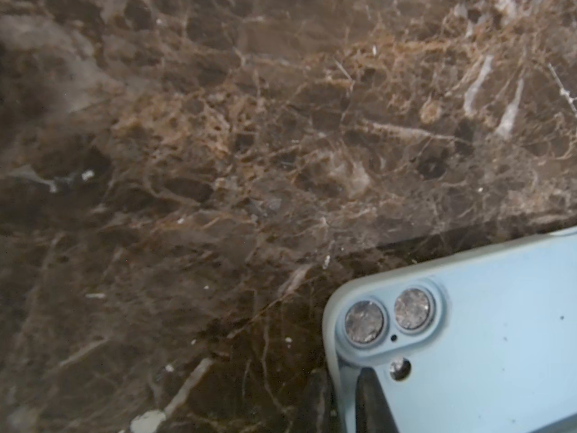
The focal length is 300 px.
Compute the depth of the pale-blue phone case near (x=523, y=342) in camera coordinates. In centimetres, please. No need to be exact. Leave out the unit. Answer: 10
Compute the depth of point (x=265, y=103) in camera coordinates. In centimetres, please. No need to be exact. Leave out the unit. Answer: 10
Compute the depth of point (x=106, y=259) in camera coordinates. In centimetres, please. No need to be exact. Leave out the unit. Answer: 10
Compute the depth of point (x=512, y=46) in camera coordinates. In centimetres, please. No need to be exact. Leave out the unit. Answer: 10
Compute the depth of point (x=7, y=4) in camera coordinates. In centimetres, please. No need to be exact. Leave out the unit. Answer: 10
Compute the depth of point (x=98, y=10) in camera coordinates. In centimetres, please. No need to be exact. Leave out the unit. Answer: 10
